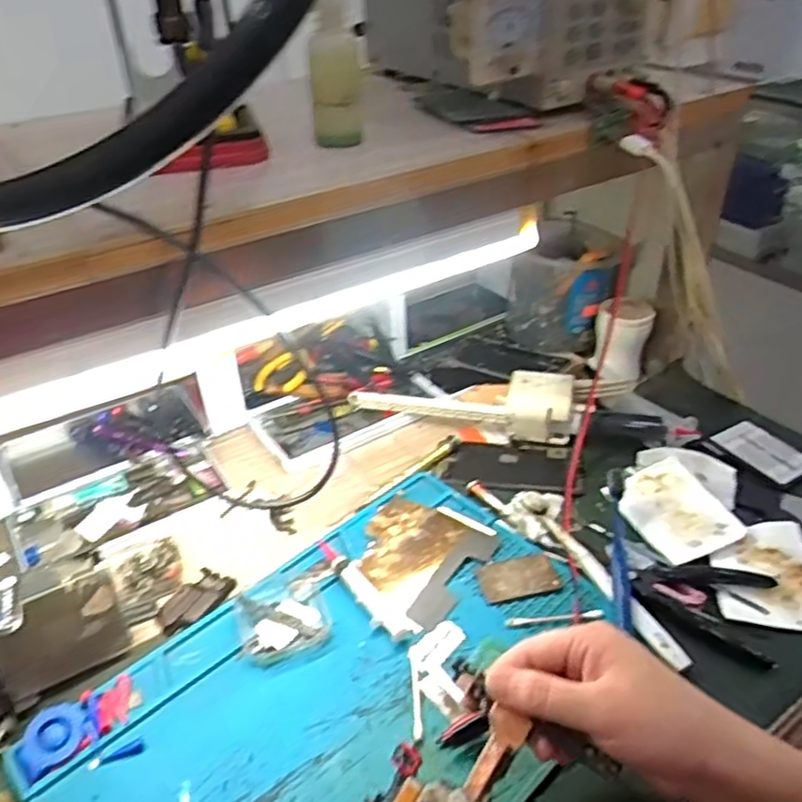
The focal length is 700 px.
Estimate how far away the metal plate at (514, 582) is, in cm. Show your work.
Opposite edges: (479, 587), (555, 570)
Real size ≈ 6.1 cm
Apparent size = √((555 − 479)² + (587 − 570)²) = 78 px
Depth = focal length × real size ÷ apparent size = 700 × 6.1 ÷ 78 = 54.7 cm
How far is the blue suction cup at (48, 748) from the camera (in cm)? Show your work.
Opposite edges: (16, 761), (87, 716)
Real size ≈ 5.3 cm
Apparent size = √((87 − 16)² + (761 − 716)²) = 84 px
Depth = focal length × real size ÷ apparent size = 700 × 5.3 ÷ 84 = 44.2 cm
